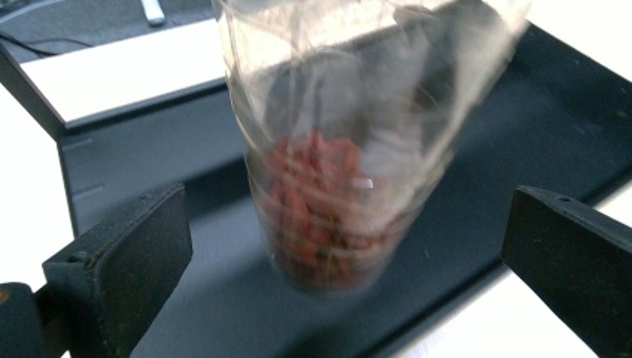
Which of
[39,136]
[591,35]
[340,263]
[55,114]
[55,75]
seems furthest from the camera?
[591,35]

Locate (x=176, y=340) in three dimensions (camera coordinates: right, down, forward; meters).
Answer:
(-0.060, 0.070, 0.139)

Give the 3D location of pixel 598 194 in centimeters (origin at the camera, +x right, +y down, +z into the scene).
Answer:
(17.2, 0.9, 19.6)

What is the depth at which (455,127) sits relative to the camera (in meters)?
0.219

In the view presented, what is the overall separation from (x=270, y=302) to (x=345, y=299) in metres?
0.035

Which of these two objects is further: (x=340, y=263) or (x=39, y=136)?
(x=39, y=136)

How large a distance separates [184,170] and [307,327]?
112 mm

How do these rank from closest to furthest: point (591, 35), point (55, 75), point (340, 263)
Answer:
point (340, 263) < point (55, 75) < point (591, 35)

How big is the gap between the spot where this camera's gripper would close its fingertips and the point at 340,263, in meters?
0.056

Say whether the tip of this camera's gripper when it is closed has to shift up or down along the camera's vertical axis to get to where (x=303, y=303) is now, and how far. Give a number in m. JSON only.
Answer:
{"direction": "down", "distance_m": 0.051}

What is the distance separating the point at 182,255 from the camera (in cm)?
8.6

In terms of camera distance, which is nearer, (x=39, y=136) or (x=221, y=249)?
(x=221, y=249)

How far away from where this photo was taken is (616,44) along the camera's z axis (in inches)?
12.12

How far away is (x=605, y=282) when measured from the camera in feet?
0.203

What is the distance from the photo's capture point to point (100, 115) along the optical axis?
20.3 centimetres

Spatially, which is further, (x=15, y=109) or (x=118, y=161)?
(x=15, y=109)

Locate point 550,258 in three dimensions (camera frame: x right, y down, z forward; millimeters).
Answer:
(54, 18, 74)

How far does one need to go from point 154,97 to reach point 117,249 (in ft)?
0.599

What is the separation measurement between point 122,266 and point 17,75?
0.167 meters

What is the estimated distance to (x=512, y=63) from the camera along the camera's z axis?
266 millimetres

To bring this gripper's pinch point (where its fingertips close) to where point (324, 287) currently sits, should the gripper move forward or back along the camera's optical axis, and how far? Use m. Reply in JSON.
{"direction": "forward", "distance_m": 0.041}

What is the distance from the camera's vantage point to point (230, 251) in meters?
0.164

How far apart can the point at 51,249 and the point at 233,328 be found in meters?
0.110

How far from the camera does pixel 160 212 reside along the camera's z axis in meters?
0.076

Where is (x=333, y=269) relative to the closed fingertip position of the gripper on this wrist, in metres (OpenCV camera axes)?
(-0.001, 0.036, 0.044)

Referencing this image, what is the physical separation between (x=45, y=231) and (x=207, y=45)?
0.602 feet

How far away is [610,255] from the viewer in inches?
2.39
